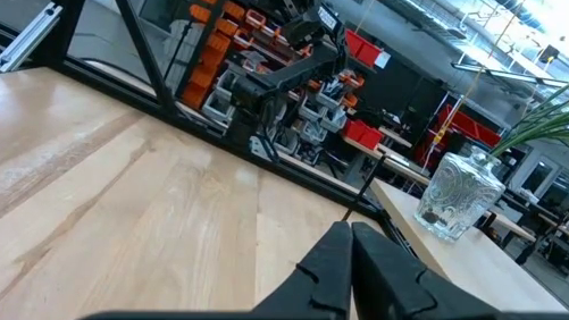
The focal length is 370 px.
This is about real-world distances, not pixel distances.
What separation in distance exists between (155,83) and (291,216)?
362 millimetres

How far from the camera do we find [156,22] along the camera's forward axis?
4994 mm

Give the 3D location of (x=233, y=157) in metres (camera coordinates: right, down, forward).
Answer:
(-0.101, -0.005, 0.745)

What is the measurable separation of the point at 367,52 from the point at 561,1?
145.76 inches

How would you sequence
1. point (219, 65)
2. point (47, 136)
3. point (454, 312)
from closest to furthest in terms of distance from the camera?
1. point (454, 312)
2. point (47, 136)
3. point (219, 65)

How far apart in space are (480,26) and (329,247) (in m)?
5.475

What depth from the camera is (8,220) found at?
0.321 metres

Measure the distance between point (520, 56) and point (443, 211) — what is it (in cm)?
527.8

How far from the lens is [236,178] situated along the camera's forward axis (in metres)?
0.648

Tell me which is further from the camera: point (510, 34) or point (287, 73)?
point (510, 34)

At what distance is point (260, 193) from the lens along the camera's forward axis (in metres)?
0.643

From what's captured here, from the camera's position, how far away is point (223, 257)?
16.50 inches

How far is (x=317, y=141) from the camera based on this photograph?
7.870 ft

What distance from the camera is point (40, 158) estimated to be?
423 mm

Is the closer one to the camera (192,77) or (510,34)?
(192,77)

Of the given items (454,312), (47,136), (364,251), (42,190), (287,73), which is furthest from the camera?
(287,73)

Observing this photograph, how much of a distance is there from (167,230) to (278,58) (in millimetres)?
2070

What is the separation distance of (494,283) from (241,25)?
233.5 centimetres

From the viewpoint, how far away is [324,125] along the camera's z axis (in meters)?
2.353

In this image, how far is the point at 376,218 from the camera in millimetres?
818

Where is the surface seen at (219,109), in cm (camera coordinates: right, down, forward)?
(-40.8, -32.0, 239.5)

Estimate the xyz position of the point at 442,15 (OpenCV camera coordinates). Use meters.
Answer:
(2.051, -1.879, 4.657)
